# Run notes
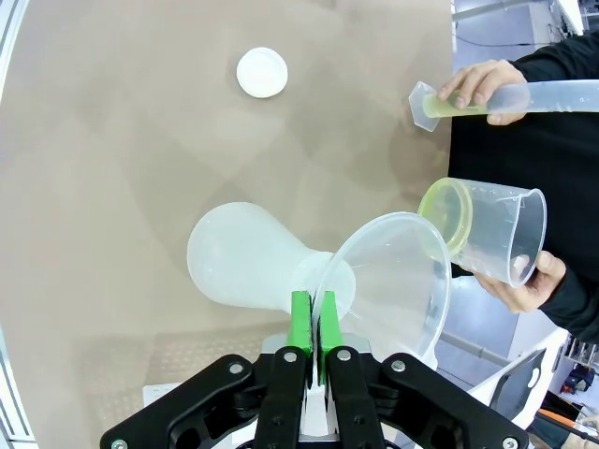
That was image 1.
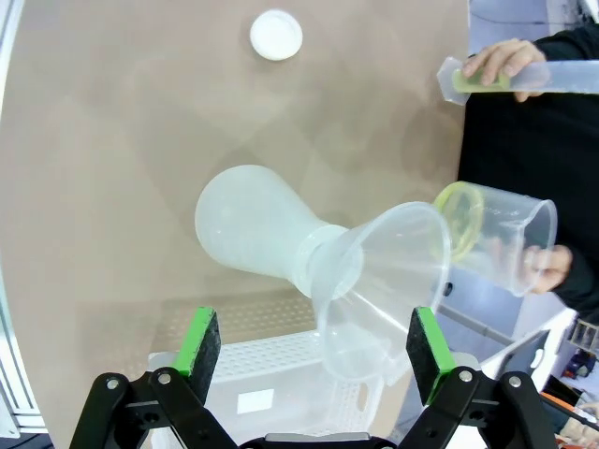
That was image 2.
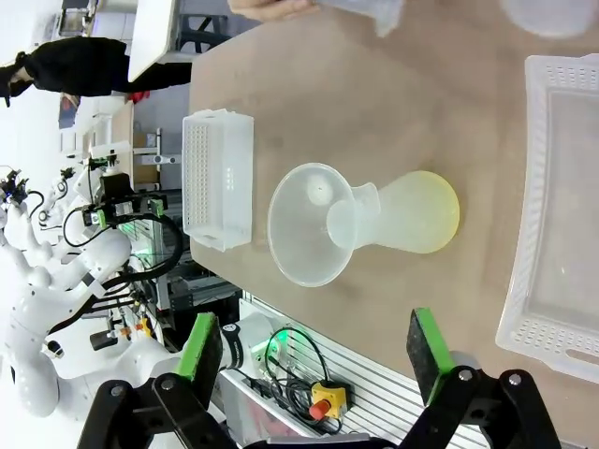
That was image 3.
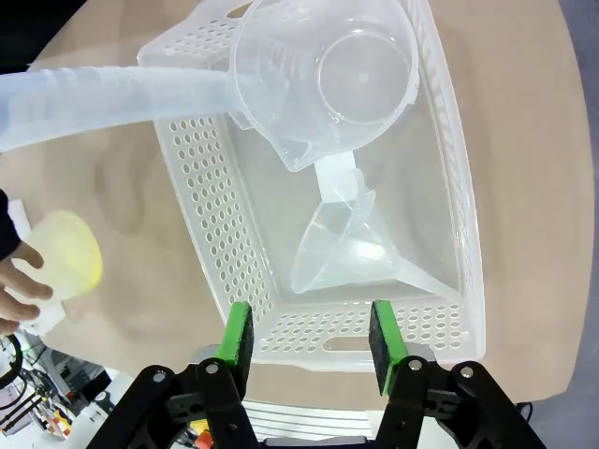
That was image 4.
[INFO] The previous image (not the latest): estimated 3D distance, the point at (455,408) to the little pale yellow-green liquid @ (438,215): 12.3 inches
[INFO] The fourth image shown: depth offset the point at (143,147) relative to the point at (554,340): 3.8 inches
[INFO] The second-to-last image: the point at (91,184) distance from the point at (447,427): 25.5 inches
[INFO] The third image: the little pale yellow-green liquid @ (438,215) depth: 14.3 inches
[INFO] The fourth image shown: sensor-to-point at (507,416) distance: 2.8 inches
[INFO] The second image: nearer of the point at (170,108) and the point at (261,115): the point at (170,108)
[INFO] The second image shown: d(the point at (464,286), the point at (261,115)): 92.7 inches
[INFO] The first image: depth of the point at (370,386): 3.7 inches
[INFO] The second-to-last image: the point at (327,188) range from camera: 11.2 inches
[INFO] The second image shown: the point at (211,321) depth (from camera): 5.0 inches
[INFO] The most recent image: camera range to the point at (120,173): 15.1 inches
